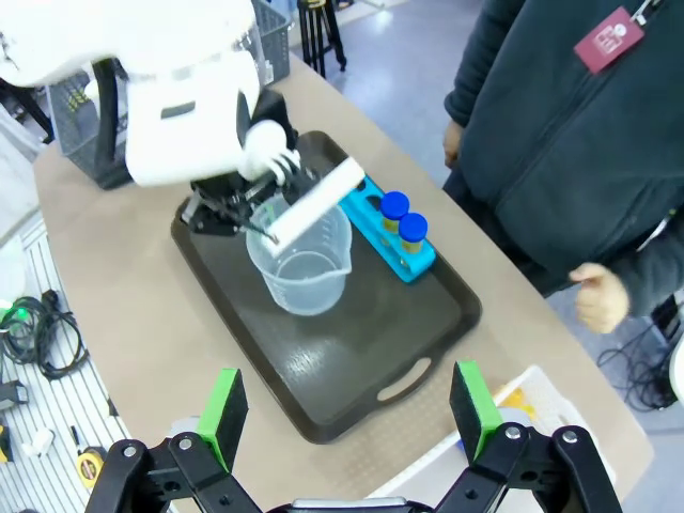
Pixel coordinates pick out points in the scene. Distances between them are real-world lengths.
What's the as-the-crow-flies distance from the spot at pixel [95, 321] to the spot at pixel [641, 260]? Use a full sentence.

The spot at pixel [641, 260] lies at a distance from the spot at pixel [95, 321] of about 31.7 inches.

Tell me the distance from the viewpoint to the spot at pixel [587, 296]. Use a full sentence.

The distance from the camera to the spot at pixel [587, 296] is 16.9 inches.

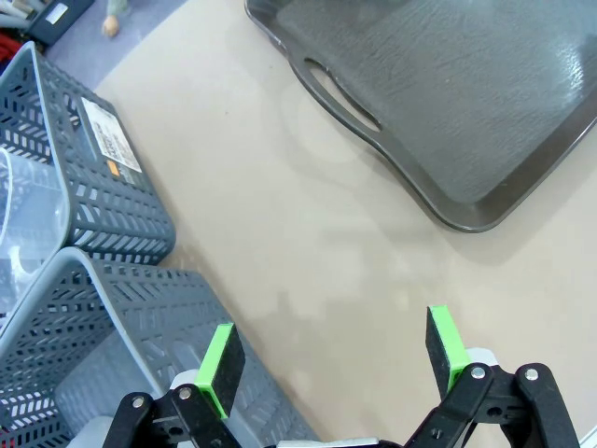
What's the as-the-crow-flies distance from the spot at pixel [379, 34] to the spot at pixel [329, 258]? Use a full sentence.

The spot at pixel [329, 258] lies at a distance from the spot at pixel [379, 34] of about 7.6 inches.

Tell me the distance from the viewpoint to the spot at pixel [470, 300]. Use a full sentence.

The distance from the camera to the spot at pixel [470, 300] is 8.7 inches.

